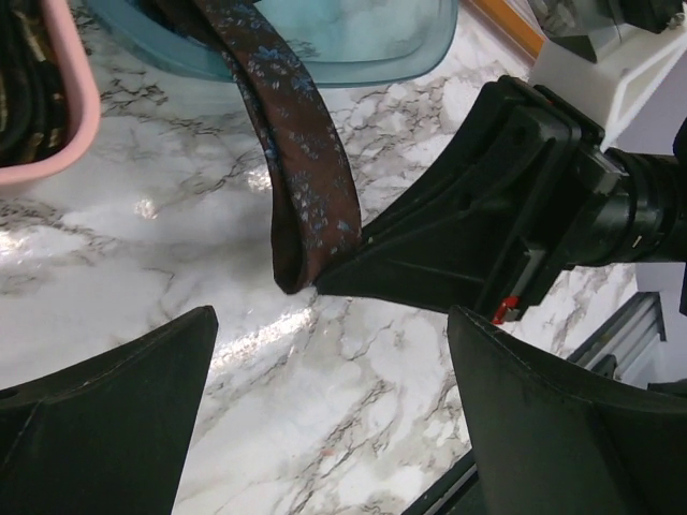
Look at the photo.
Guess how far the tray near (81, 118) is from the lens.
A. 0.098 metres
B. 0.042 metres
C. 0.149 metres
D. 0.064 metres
C.
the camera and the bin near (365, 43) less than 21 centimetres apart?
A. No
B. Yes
A.
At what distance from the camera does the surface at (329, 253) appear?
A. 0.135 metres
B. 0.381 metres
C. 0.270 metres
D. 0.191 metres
D.
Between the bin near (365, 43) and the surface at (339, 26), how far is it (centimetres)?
2.7 centimetres
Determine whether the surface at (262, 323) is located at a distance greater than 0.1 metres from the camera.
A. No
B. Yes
B.
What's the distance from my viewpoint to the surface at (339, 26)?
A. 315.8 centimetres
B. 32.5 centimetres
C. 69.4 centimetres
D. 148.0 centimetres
B.
